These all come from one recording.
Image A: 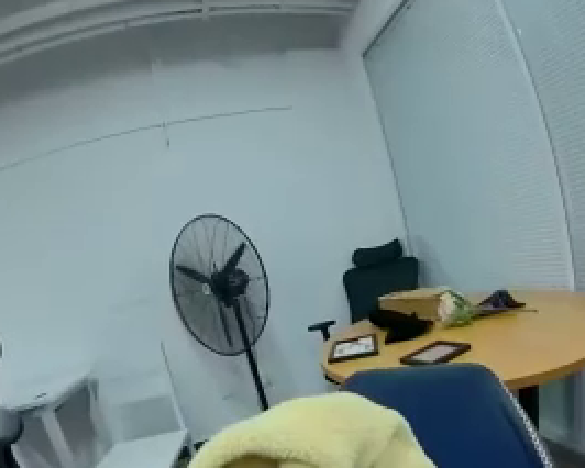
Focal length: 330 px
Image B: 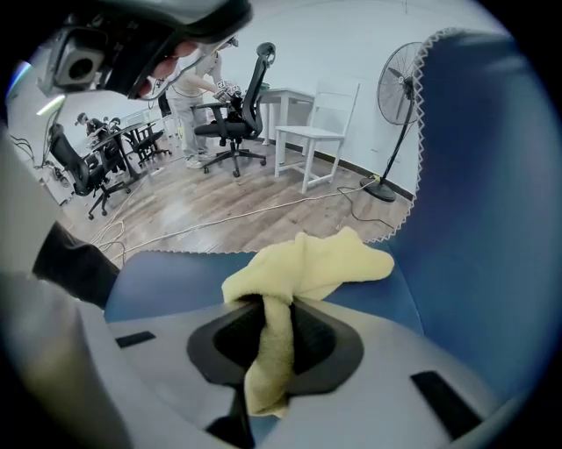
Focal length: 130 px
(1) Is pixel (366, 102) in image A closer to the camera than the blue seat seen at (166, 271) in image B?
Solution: no
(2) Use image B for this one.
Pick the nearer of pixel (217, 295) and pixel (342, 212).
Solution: pixel (217, 295)
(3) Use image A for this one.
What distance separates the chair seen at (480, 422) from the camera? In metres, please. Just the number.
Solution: 0.42
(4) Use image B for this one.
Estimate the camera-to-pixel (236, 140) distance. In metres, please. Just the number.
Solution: 1.09
